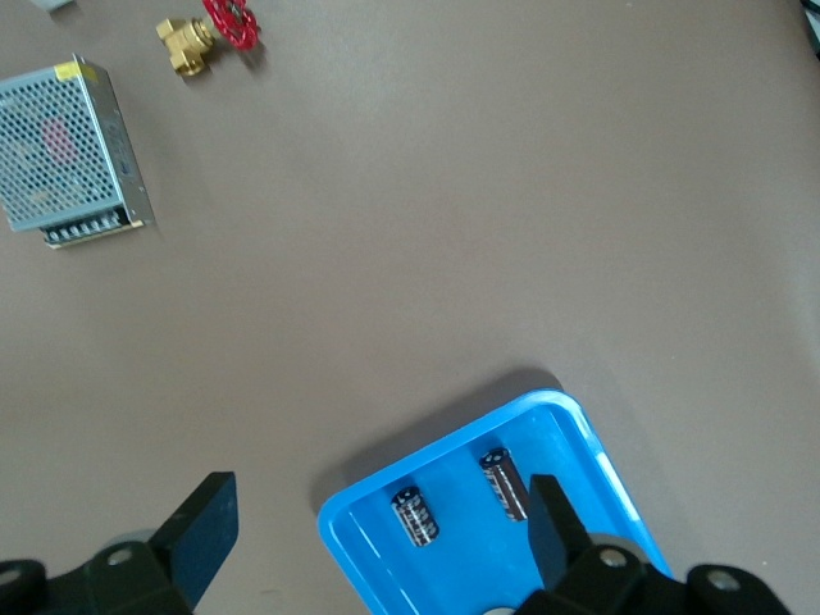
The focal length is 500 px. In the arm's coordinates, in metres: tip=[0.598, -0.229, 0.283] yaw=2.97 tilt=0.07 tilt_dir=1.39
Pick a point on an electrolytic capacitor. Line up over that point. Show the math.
Electrolytic capacitor: pixel (411, 509)
Spot straight below the gripper: (403, 330)
Error right in the picture ≈ 0.004 m
Error up in the picture ≈ -0.160 m
Picture right, in the arm's axes = (cos(yaw), sin(yaw)) = (cos(2.97), sin(2.97)) = (-0.985, 0.171)
Picture up, in the arm's axes = (-sin(yaw), cos(yaw)) = (-0.171, -0.985)
Move = error right × picture right + error up × picture up = 0.004 × (-0.985, 0.171) + (-0.160) × (-0.171, -0.985) = (0.023, 0.158) m
New position = tip + move = (0.598, -0.229) + (0.023, 0.158) = (0.621, -0.071) m
Distance to move = √(0.023² + 0.158²) = 0.160 m
Lined up already (within 0.02 m)? 0.160 ≥ 0.02, so no
